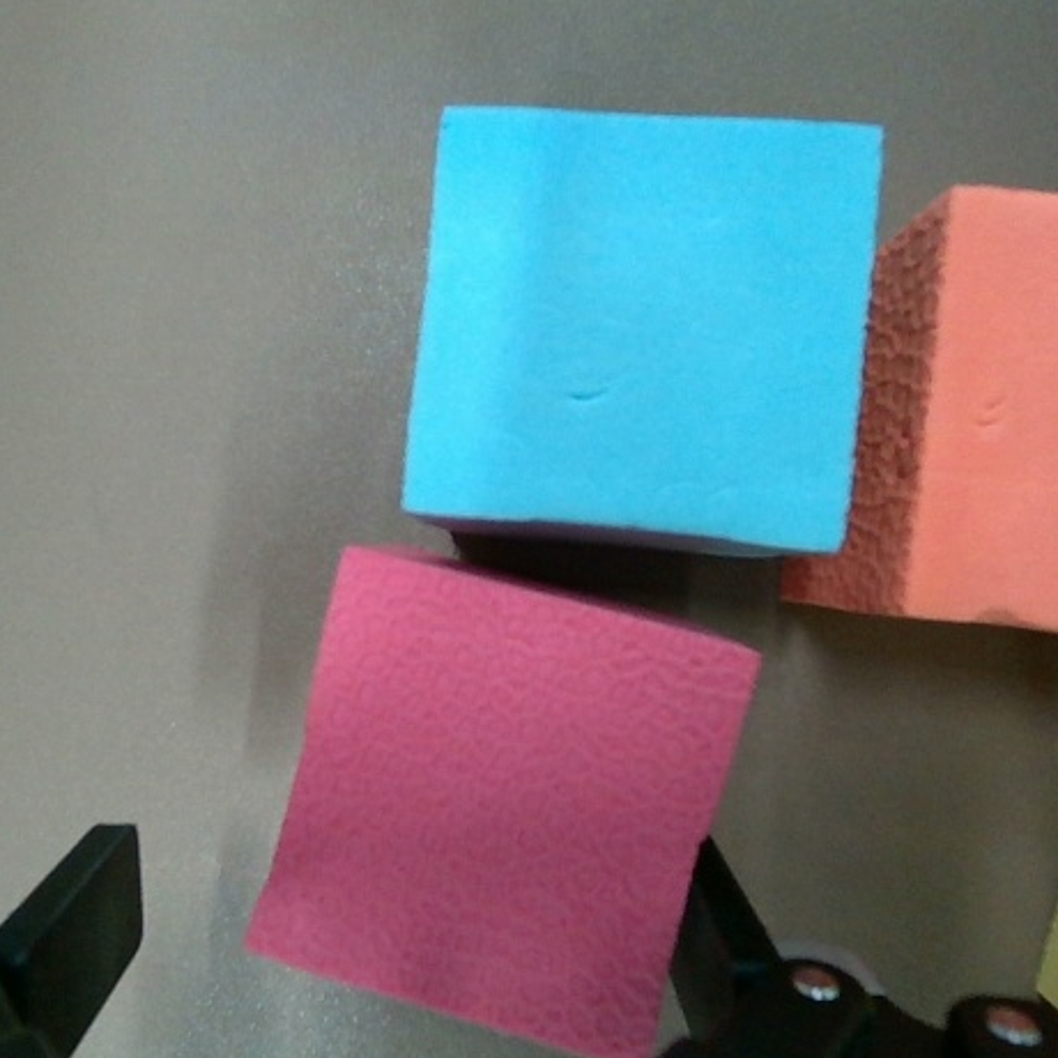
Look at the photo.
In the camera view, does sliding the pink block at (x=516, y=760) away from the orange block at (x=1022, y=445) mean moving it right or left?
Left
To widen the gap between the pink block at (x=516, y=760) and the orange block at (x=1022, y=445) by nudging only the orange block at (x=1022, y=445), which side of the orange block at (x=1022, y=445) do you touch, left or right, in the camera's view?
Left
